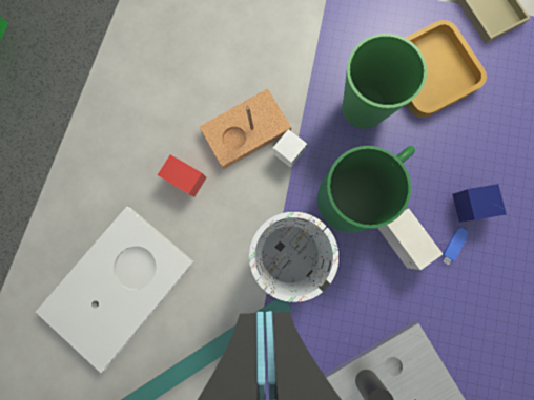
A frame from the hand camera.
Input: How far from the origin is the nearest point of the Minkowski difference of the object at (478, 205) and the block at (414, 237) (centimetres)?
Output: About 5.6 cm.
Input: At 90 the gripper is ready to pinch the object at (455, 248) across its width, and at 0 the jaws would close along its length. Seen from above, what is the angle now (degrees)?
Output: About 57 degrees.
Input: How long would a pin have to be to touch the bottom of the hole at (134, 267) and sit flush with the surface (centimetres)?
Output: About 0.7 cm.
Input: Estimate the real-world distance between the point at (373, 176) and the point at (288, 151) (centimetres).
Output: About 11.2 cm.
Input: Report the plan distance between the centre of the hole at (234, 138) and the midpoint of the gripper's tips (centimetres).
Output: About 17.6 cm.
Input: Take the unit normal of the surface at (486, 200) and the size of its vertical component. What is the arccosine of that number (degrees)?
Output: About 0 degrees.
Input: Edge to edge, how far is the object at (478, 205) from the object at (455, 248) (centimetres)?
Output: About 0.7 cm.
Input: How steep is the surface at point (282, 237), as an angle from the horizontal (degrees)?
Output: About 0 degrees.
